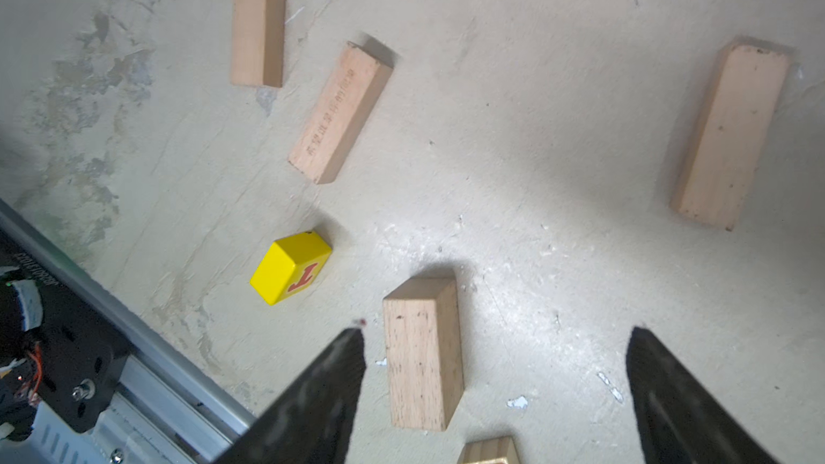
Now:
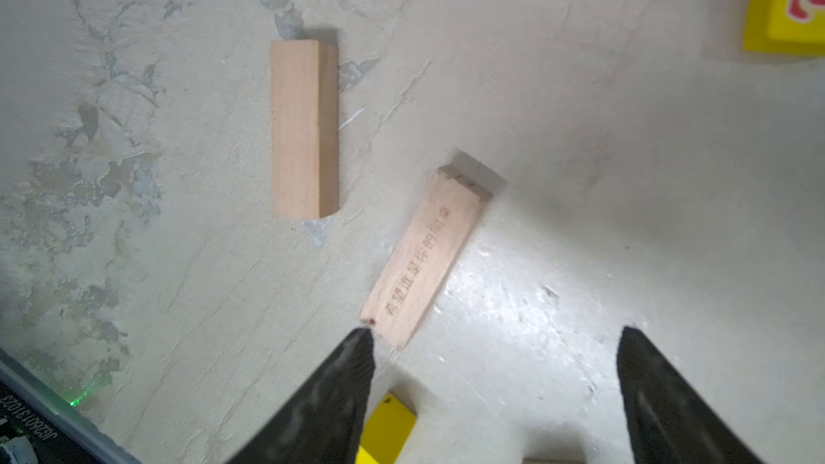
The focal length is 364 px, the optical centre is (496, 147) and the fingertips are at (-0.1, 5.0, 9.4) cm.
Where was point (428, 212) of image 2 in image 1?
[339, 74]
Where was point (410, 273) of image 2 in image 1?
[325, 122]
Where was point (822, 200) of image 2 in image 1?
[623, 60]
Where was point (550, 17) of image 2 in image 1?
out of view
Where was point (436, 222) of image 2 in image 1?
[345, 81]
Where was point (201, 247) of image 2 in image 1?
[179, 122]
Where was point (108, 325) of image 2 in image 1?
[105, 190]
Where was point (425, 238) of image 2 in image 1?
[336, 94]
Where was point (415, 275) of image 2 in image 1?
[329, 123]
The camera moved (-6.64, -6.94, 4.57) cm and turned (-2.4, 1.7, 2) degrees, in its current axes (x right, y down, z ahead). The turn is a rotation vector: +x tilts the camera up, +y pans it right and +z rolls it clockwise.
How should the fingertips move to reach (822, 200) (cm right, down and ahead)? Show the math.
Same point in image 1: (623, 60)
Lens distortion: small
Corrected for the turn = (623, 60) rotated by (2.4, -1.7, -2) degrees = (609, 40)
Disparity in x = 609 - 822 = -213 px
Pixels from centre = 609 - 496 = 113 px
Depth = (focal length * move right - pixels from centre * move ahead) / disparity = (364 * (-6.64) - 113 * 4.57) / (-213) = (-2416.96 - 516.41) / (-213) = -2933.37 / (-213) = 13.8 cm
Right of the camera = (x - centre x) * depth / focal length = (822 - 496) * 13.8 / 364 = 12.4 cm
Down from the camera = (y - centre y) * depth / focal length = (200 - 147) * 13.8 / 364 = 2.0 cm
Offset = (right, down, depth) - fingertips = (12.4, 2.0, 13.8) - (-0.1, 5.0, 9.4) = (12.5, -3.0, 4.4) cm
Would the fingertips close on that exact spot? no
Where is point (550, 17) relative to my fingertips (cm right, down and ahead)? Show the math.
Same point in image 1: out of view, so can't triangulate
Estimated depth ~ 15.3 cm
Right of the camera ~ 2.3 cm
Down from the camera ~ -5.1 cm
Offset = (right, down, depth) - fingertips = (2.3, -5.1, 15.3) - (-0.1, 5.0, 9.4) = (2.4, -10.1, 5.9) cm
Would the fingertips close on that exact spot? no
